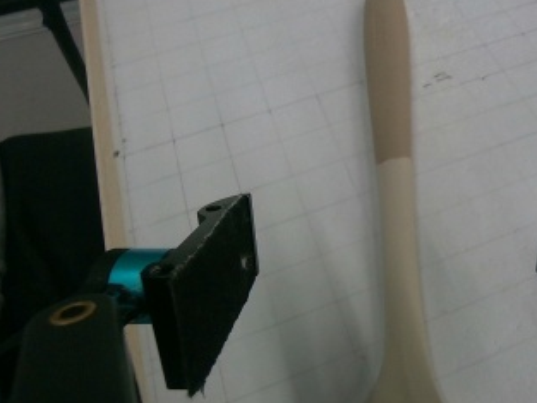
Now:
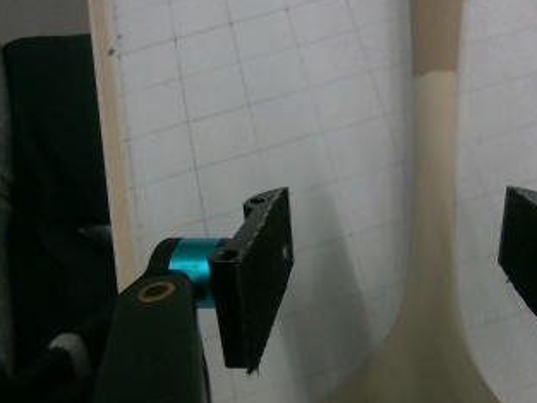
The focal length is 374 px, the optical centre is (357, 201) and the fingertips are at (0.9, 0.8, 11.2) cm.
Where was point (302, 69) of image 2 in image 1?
[285, 160]
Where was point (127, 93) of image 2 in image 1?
[131, 189]
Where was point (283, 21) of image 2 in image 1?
[267, 121]
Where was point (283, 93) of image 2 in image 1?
[270, 181]
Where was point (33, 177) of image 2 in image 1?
[24, 266]
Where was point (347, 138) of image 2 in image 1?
[327, 216]
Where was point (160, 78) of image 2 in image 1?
[161, 174]
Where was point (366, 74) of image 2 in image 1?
[339, 162]
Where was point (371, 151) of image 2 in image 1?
[348, 227]
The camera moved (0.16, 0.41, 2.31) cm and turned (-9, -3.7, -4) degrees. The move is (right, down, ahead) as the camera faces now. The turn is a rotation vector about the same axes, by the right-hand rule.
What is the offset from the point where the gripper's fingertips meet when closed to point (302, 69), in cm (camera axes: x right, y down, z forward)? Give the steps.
In image 1: (285, 160)
Lens distortion: small
Corrected for the turn = (285, 160) rotated by (9, 3.7, 4) degrees = (313, 96)
Disparity in y = 96 − 69 = 27 px
Pixels from centre = 96 − 201 = -105 px
Depth = (focal length × move down − pixels from centre × move ahead) / disparity = (374 × 0.41 − (-105) × 2.31) / 27 = (153.34 − (-242.55)) / 27 = 395.89 / 27 = 14.7 cm
Right of the camera = (x − centre x) × depth / focal length = (302 − 357) × 14.7 / 374 = -2.2 cm
Down from the camera = (y − centre y) × depth / focal length = (69 − 201) × 14.7 / 374 = -5.2 cm
Offset = (right, down, depth) − fingertips = (-2.2, -5.2, 14.7) − (0.9, 0.8, 11.2) = (-3.1, -6.0, 3.5) cm
Is that point where the fingertips would close? no
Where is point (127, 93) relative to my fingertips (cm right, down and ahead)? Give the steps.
In image 1: (131, 189)
Lens distortion: small
Corrected for the turn = (131, 189) rotated by (9, 3.7, 4) degrees = (162, 116)
Disparity in x = 162 − 127 = 35 px
Pixels from centre = 162 − 357 = -195 px
Depth = (focal length × move right − pixels from centre × move ahead) / disparity = (374 × 0.16 − (-195) × 2.31) / 35 = (59.84 − (-450.45)) / 35 = 510.29 / 35 = 14.6 cm
Right of the camera = (x − centre x) × depth / focal length = (127 − 357) × 14.6 / 374 = -9.0 cm
Down from the camera = (y − centre y) × depth / focal length = (93 − 201) × 14.6 / 374 = -4.2 cm
Offset = (right, down, depth) − fingertips = (-9.0, -4.2, 14.6) − (0.9, 0.8, 11.2) = (-9.9, -5.0, 3.4) cm
Is that point where the fingertips would close? no
